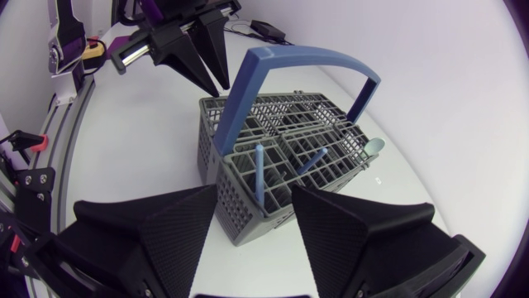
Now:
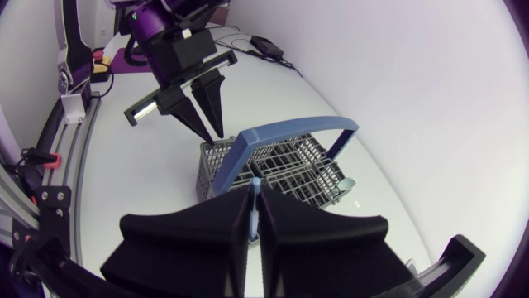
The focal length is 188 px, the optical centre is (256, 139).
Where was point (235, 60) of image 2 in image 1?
[238, 8]
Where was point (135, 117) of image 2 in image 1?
[124, 61]
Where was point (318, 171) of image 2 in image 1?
[341, 133]
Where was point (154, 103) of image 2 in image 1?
[146, 46]
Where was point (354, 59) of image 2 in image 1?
[358, 34]
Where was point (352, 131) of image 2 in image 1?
[374, 84]
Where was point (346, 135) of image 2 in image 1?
[368, 90]
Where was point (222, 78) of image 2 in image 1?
[223, 20]
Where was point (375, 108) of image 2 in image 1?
[385, 82]
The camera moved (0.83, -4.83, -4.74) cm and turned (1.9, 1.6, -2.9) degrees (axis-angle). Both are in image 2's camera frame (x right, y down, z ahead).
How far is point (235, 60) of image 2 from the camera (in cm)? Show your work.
Match in image 1: (238, 8)
Lens distortion: too large to triangulate
Depth ≈ 24.6 cm
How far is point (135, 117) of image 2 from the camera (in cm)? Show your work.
Match in image 1: (124, 61)
Lens distortion: too large to triangulate
Depth ≈ 17.7 cm
